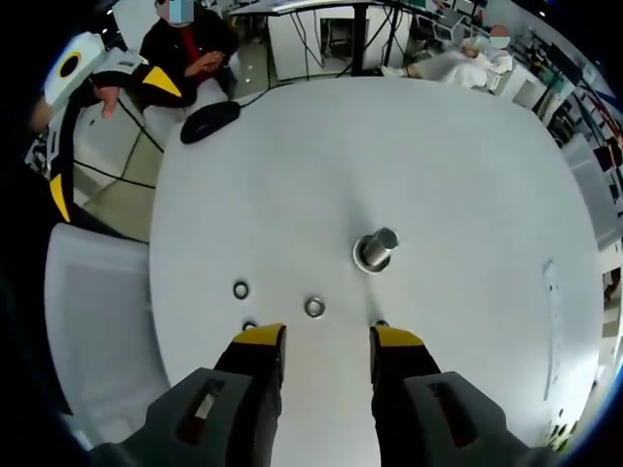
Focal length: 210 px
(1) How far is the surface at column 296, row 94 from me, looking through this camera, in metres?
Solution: Roughly 0.280 metres
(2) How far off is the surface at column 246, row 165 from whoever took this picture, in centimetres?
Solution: Roughly 23.8 centimetres
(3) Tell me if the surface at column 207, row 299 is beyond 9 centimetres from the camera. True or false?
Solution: True
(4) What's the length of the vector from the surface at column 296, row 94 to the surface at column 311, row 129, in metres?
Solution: Roughly 0.098 metres
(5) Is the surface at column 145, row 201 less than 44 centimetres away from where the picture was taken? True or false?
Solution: False
